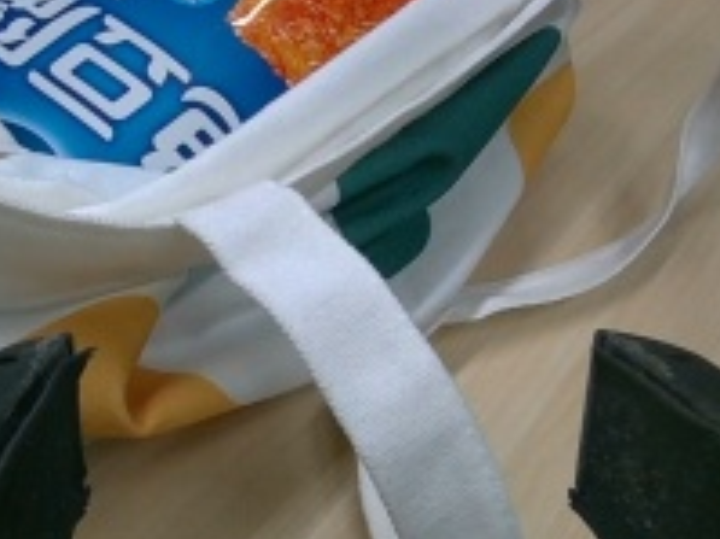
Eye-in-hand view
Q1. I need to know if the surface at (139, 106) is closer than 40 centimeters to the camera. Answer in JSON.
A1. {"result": true}

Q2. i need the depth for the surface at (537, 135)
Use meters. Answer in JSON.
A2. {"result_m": 0.280}

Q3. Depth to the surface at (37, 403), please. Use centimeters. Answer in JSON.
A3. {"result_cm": 8.1}

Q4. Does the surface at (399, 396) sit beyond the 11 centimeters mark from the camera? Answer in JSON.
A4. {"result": true}

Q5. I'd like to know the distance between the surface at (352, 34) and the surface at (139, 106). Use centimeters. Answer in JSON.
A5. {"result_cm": 7.7}

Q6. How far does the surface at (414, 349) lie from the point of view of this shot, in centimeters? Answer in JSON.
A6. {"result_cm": 14.5}

